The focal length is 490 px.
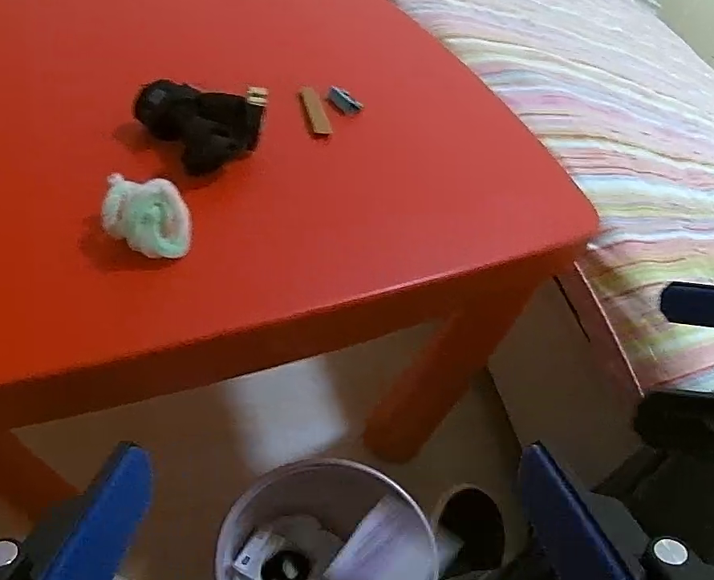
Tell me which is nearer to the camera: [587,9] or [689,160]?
[689,160]

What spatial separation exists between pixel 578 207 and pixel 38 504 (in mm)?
517

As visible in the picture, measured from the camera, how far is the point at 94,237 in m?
0.228

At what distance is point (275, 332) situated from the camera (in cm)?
23.4

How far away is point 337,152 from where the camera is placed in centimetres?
31.6

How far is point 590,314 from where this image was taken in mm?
474

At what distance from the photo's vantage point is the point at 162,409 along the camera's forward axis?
64.4cm

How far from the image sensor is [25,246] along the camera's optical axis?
0.213 meters

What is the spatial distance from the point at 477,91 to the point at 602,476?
43.6 cm

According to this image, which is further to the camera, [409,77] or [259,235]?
[409,77]

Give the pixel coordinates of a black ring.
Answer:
(286, 572)

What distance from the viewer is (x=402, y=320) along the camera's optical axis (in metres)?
0.284

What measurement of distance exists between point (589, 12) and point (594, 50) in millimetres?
456

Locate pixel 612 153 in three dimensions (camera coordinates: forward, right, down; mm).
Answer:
(571, 336, -182)

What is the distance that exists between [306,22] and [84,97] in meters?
0.241

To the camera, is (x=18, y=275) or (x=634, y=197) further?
(x=634, y=197)

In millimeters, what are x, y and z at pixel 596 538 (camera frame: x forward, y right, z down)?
(76, 45, 46)

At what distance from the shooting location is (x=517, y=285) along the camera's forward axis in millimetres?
333
